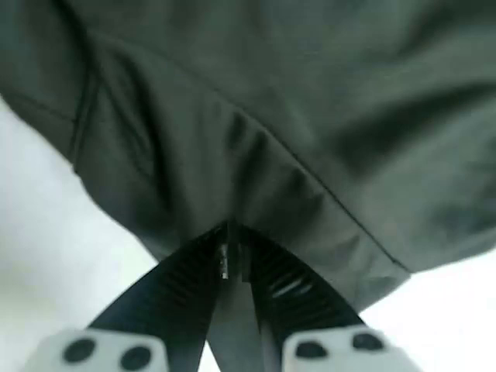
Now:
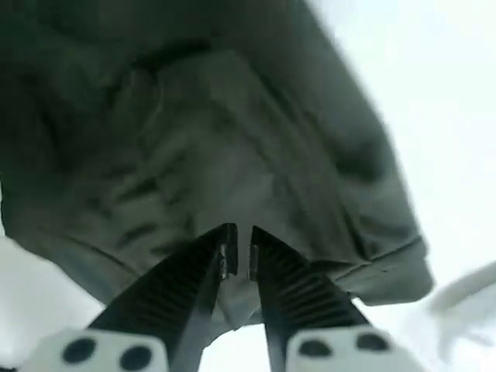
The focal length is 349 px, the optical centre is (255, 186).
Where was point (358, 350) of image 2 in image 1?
on the gripper
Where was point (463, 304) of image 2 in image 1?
out of view
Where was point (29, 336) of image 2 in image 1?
[7, 336]
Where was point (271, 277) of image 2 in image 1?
on the gripper
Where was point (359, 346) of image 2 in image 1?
on the gripper
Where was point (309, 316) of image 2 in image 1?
on the gripper
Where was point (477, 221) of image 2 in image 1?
out of view
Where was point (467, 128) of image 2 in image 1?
out of view
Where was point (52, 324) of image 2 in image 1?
[43, 310]
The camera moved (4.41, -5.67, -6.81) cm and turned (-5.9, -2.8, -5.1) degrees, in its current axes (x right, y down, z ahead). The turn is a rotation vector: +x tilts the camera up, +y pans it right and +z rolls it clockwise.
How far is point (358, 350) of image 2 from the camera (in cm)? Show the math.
Same point in image 1: it moves with the camera, so can't triangulate
Depth by eye ≈ 7.3 cm
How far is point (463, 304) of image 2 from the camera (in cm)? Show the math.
Same point in image 1: out of view, so can't triangulate
Depth by eye ≈ 19.0 cm
